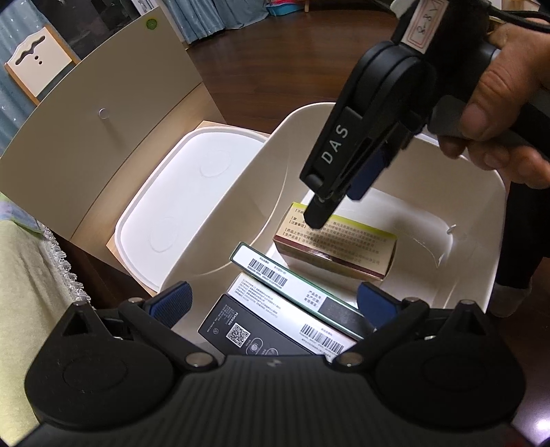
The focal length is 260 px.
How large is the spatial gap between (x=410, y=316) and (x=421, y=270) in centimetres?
21.3

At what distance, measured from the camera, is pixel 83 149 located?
31.7cm

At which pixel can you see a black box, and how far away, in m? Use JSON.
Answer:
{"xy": [241, 330], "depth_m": 0.196}

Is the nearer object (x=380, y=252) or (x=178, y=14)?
(x=380, y=252)

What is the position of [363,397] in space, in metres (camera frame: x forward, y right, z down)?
(0.046, 0.020, 0.038)

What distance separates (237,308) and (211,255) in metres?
0.05

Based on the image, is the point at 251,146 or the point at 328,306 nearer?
the point at 328,306

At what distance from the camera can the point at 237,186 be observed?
0.23m

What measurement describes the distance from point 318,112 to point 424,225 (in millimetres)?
180

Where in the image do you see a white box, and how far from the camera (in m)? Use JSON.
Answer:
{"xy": [275, 309], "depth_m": 0.200}

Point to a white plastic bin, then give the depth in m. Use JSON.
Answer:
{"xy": [481, 241], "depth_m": 0.188}

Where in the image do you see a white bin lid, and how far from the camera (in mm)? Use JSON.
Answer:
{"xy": [206, 193], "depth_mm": 394}

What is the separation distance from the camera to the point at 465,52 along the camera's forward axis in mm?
73

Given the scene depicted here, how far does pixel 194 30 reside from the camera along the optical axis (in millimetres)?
2289

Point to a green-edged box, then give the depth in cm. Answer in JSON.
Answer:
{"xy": [292, 285], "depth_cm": 19.5}

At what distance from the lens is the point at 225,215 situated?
0.23 metres

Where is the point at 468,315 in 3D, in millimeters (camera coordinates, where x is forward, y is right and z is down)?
(72, 72, 34)

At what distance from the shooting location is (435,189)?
0.25 metres

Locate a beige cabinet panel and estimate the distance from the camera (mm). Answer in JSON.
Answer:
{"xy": [103, 103], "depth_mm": 316}

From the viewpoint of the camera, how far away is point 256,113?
1287mm

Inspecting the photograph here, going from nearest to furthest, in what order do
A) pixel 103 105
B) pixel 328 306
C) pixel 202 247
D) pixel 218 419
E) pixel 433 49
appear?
pixel 218 419
pixel 433 49
pixel 328 306
pixel 202 247
pixel 103 105

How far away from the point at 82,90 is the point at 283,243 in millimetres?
383

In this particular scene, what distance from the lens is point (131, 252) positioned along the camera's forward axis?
38.1 centimetres
